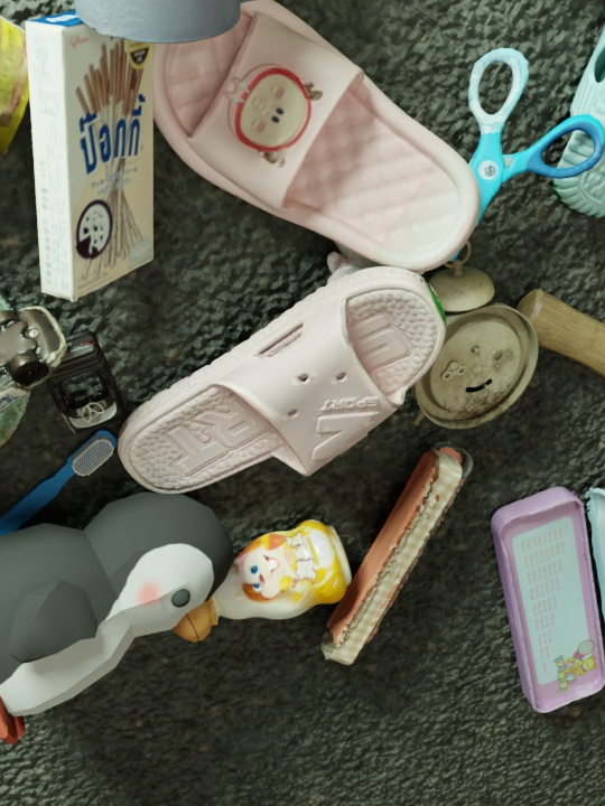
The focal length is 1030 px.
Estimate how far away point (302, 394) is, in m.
0.62
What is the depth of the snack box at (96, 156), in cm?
57.4
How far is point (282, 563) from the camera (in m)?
0.71
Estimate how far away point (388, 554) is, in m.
0.74
